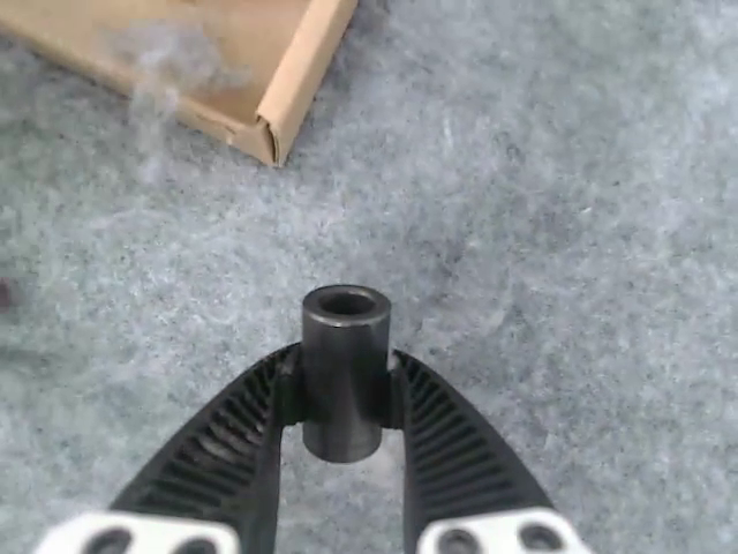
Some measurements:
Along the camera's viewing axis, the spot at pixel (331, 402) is 12 centimetres out.
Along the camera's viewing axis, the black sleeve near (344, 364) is 11 centimetres out.
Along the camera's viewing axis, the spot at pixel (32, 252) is 14 centimetres out.
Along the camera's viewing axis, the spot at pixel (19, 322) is 14 centimetres out.
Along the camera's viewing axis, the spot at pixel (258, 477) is 9 centimetres out.
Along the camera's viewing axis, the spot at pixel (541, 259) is 16 centimetres out.
